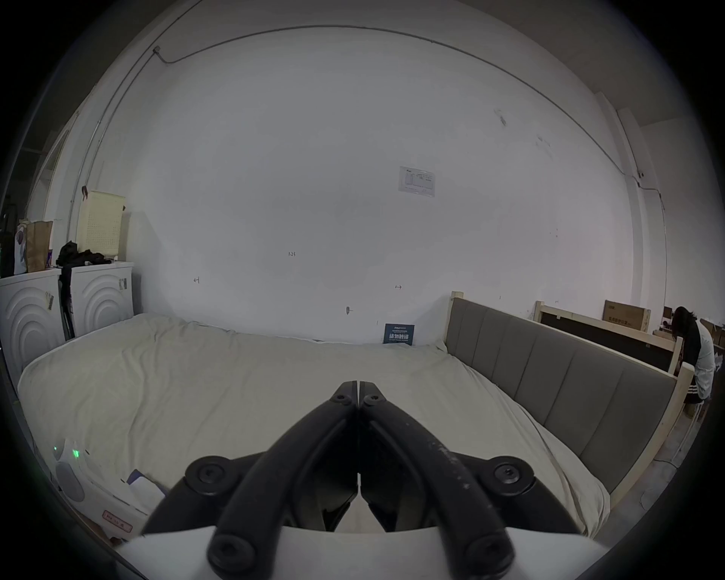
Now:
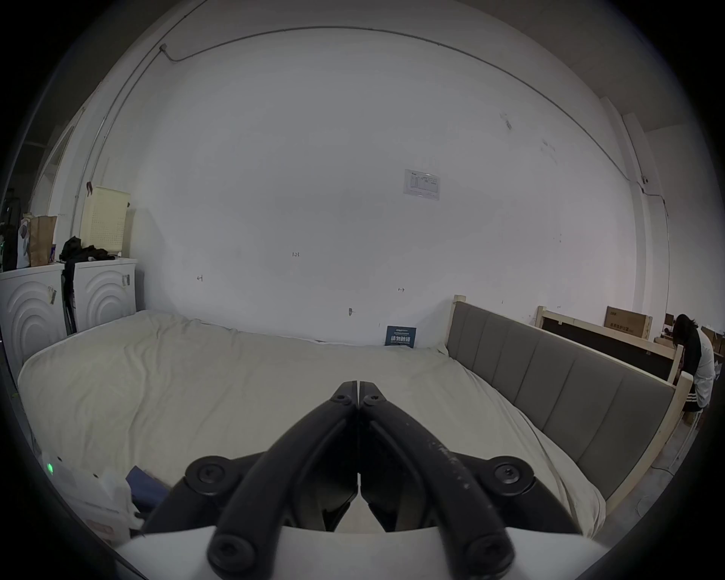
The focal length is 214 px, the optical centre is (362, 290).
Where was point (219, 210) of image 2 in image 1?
[214, 212]
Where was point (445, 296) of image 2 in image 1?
[442, 292]
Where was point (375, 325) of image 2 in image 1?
[372, 323]
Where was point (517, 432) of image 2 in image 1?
[518, 427]
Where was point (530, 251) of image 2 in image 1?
[527, 246]
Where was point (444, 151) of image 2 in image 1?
[439, 148]
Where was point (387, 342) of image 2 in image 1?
[386, 340]
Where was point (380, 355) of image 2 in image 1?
[379, 353]
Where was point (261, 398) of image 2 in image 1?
[260, 398]
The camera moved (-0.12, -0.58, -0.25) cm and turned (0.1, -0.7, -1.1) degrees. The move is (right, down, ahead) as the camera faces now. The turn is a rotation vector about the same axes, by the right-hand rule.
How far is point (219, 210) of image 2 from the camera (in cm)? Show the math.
Same point in image 1: (214, 212)
Lens distortion: too large to triangulate
Depth by eye ≈ 105.8 cm
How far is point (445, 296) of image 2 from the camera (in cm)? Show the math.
Same point in image 1: (442, 292)
Lens distortion: small
Without the rotation = (442, 292) rotated by (-0.1, 0.7, 1.1) degrees = (445, 294)
Parallax in y = 294 - 296 = -2 px, too small to triangulate
Depth by eye ≈ 121.4 cm
